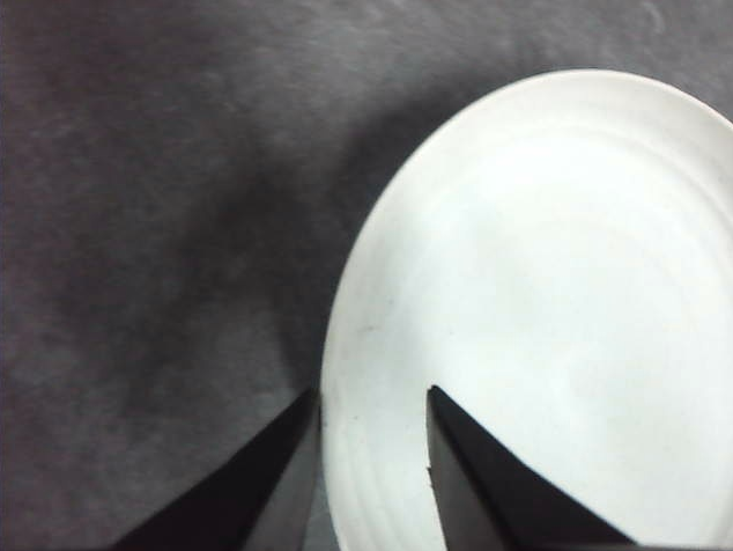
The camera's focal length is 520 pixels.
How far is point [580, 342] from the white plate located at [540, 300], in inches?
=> 0.9
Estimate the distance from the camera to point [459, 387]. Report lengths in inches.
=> 6.7
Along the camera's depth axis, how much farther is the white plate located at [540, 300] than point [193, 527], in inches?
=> 4.3
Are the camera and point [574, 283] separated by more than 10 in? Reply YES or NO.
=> NO
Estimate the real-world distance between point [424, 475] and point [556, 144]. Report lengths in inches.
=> 4.6
